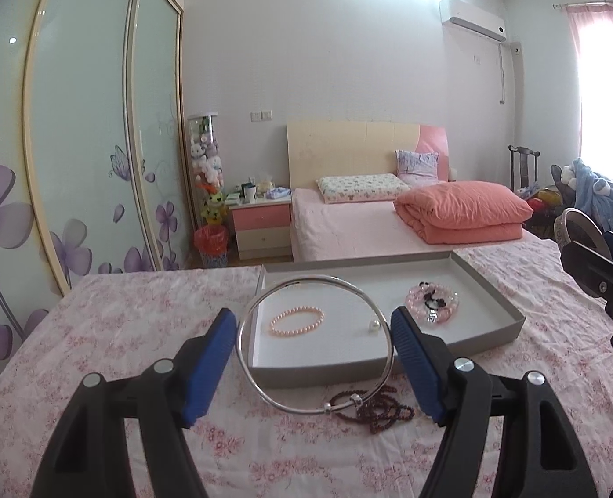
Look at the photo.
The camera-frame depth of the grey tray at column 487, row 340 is twenty-four centimetres.
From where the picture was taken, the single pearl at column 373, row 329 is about thirty-one centimetres away.
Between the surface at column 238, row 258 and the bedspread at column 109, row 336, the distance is one hundred eighty-three centimetres.
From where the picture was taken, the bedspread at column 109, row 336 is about thirty centimetres away.
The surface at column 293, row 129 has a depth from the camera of two hundred four centimetres.
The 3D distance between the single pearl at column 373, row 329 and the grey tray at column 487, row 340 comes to fourteen centimetres.
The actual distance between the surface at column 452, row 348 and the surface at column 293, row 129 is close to two hundred eleven centimetres.
